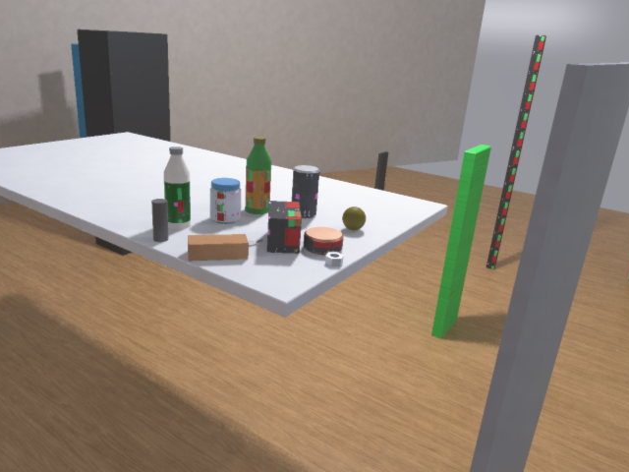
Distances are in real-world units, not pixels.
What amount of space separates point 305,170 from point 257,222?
0.560ft

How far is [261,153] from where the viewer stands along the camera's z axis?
123.8 cm

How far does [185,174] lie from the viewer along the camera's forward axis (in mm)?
1109

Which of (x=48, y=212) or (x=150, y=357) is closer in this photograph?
(x=48, y=212)

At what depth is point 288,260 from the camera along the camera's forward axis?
1031mm

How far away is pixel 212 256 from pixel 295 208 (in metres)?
0.214

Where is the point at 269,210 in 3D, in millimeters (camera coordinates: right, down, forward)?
(-95, -53, 1076)

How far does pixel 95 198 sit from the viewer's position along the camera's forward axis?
1.312 meters

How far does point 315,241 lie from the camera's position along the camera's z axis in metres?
1.056

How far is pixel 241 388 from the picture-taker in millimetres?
1976

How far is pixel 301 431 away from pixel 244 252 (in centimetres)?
102.2

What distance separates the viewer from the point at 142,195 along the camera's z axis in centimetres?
136.3

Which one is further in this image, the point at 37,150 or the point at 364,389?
the point at 364,389

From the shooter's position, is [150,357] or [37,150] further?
[150,357]

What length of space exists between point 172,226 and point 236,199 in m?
0.160

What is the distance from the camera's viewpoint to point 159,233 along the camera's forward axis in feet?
3.479

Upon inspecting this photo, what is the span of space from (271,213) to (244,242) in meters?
0.093

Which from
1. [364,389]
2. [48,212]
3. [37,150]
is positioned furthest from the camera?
[364,389]

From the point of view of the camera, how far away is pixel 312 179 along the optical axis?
1241 millimetres

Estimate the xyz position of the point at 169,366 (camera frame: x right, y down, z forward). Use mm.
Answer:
(-599, 537, 2069)

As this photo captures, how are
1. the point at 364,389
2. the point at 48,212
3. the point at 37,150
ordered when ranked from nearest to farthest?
the point at 48,212
the point at 37,150
the point at 364,389

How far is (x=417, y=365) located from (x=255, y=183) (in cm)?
133.0

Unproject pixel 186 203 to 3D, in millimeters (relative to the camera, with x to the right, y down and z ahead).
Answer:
(-290, -74, 1133)
